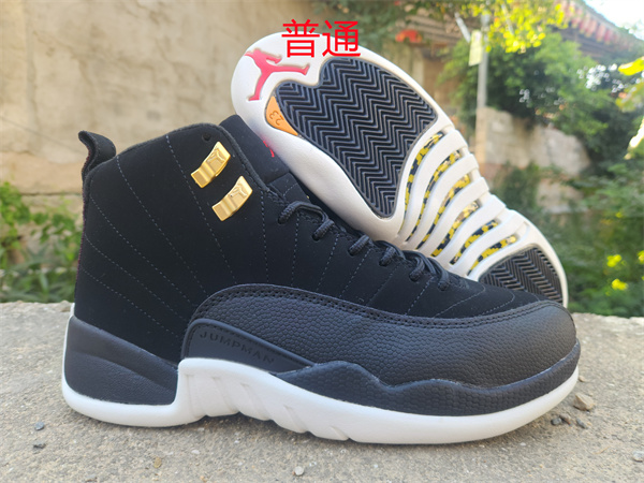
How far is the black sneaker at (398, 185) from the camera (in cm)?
38.3
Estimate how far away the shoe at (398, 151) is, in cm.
38.3
